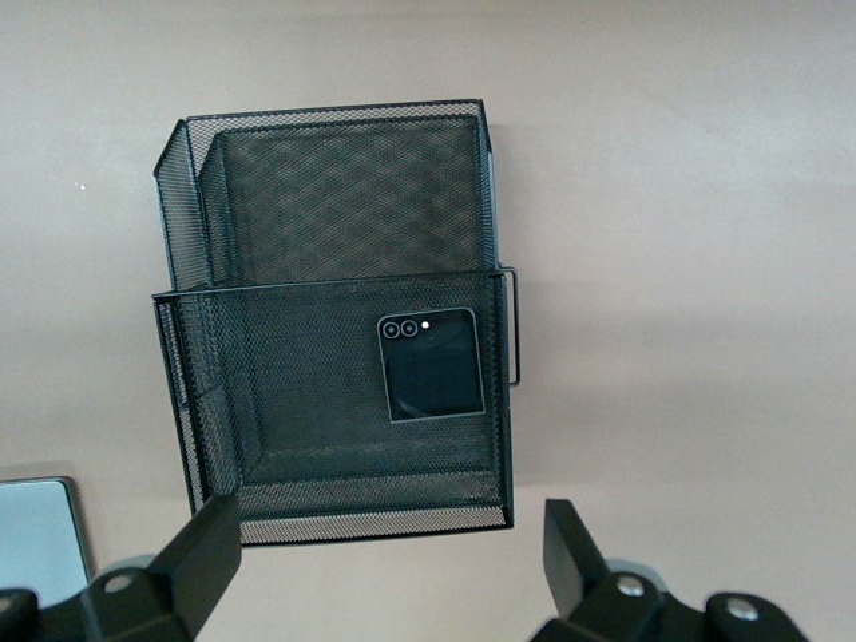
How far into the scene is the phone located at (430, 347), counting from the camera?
Somewhere near 37.9 centimetres.
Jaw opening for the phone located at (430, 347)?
Maybe 7.0 centimetres.
